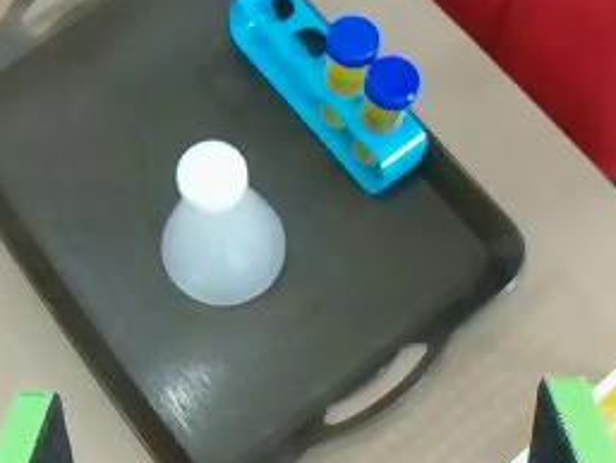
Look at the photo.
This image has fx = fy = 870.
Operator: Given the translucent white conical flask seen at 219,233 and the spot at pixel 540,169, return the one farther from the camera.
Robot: The spot at pixel 540,169.
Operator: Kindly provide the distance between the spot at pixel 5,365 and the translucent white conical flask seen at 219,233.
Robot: I'd say 19.0 centimetres.
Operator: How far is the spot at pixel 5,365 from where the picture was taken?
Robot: That's 57.2 centimetres.
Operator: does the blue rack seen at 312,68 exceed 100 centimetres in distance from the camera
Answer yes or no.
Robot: no
